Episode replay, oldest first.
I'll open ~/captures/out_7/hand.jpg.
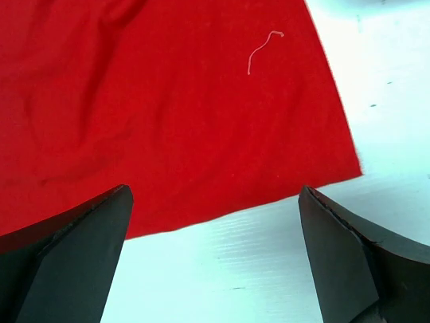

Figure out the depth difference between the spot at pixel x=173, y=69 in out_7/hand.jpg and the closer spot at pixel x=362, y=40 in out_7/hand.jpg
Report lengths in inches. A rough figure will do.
2
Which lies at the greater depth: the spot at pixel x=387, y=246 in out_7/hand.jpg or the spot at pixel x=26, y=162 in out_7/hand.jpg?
spot at pixel x=26, y=162 in out_7/hand.jpg
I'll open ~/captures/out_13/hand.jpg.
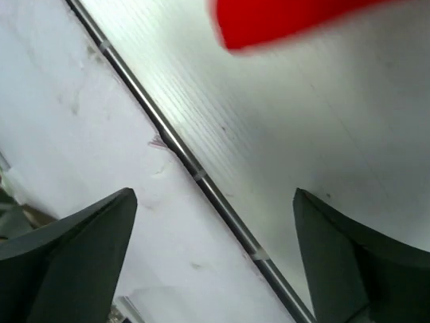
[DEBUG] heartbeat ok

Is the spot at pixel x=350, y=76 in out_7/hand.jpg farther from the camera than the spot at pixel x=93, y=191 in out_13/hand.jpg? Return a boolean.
false
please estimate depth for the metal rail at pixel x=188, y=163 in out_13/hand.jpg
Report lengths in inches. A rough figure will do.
8
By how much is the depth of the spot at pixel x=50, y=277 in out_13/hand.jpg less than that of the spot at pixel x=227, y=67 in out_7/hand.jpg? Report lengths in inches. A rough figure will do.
8
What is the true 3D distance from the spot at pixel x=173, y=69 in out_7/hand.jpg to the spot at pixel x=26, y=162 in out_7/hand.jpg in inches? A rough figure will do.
8
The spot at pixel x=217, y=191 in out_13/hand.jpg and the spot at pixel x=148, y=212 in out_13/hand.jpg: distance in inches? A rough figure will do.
4
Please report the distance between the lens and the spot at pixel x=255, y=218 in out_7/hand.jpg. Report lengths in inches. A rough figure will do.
11
